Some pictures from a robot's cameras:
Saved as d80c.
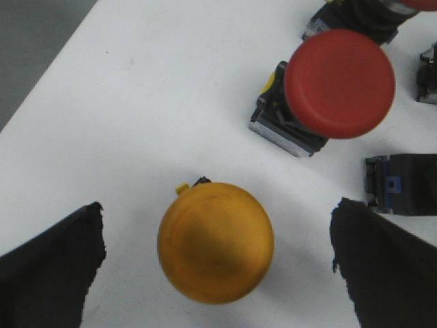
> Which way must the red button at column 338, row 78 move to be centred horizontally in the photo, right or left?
left
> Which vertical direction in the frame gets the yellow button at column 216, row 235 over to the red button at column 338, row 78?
up
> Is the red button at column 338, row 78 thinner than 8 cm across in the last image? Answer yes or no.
yes
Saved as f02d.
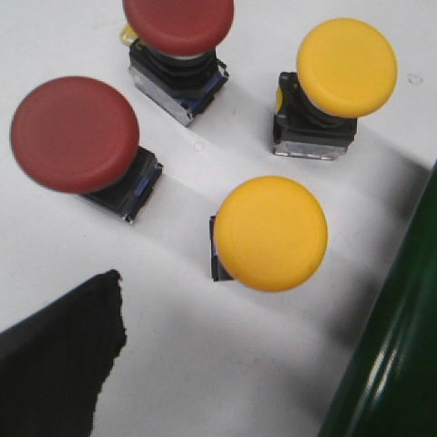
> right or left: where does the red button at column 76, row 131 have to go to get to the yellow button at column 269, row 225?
right
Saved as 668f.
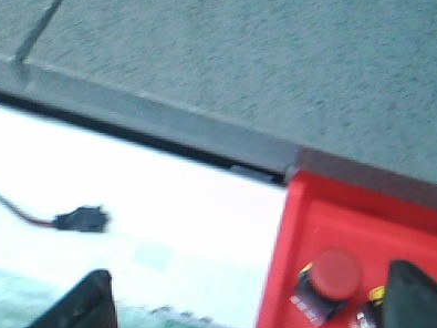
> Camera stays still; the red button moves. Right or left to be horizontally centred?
left
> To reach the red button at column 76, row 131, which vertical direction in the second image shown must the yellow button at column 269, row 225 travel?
up
